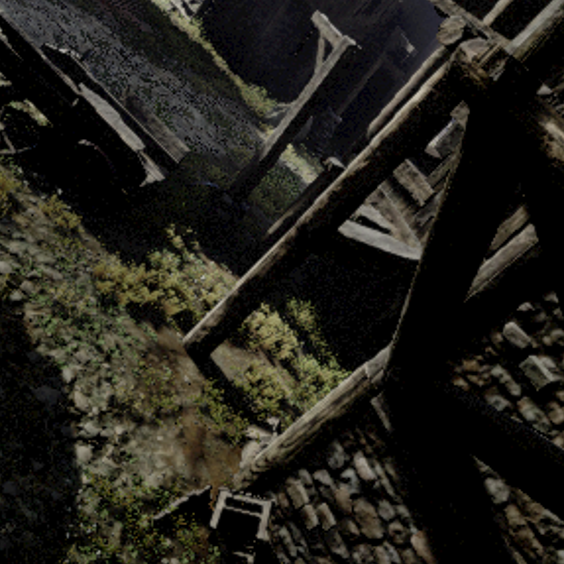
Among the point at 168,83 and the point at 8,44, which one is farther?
the point at 168,83

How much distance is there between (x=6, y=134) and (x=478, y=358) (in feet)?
24.8

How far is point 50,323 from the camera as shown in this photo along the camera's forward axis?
7.20m

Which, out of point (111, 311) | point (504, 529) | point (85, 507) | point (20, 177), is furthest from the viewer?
point (20, 177)

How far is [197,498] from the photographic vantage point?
261 inches

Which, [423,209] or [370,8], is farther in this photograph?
[370,8]

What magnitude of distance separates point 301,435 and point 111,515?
7.09 ft

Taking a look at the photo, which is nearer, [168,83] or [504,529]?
[504,529]

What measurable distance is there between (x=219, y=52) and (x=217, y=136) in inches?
357

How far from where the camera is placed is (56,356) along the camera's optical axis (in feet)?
22.6

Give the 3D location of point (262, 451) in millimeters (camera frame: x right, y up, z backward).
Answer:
(-243, -2003, -7368)

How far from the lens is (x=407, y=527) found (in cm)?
589

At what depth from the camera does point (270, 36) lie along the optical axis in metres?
24.5

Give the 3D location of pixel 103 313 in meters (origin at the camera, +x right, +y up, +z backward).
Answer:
(-2.34, -0.42, -8.11)

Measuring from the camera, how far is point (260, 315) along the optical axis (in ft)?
35.8

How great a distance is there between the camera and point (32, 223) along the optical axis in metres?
8.48

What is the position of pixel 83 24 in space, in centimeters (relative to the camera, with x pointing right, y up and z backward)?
(-531, 683, -1682)

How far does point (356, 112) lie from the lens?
28018 mm

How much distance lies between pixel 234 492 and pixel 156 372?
2037mm

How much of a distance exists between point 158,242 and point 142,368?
338 cm

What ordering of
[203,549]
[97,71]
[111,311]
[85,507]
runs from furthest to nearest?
1. [97,71]
2. [111,311]
3. [203,549]
4. [85,507]

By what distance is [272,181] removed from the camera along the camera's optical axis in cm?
1720

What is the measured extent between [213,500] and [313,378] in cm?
416
